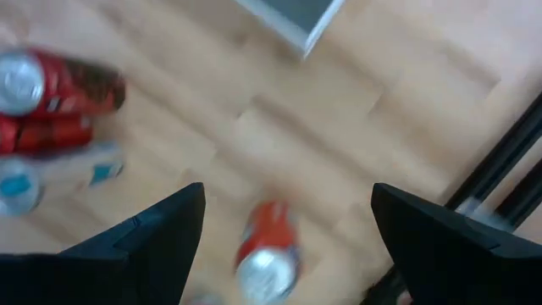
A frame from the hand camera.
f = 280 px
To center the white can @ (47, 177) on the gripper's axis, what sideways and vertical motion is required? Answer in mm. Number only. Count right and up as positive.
[-212, -54]

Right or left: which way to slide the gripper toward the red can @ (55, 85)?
left

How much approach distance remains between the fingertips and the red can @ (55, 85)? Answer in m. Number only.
0.151

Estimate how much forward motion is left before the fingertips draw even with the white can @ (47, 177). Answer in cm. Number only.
12.7

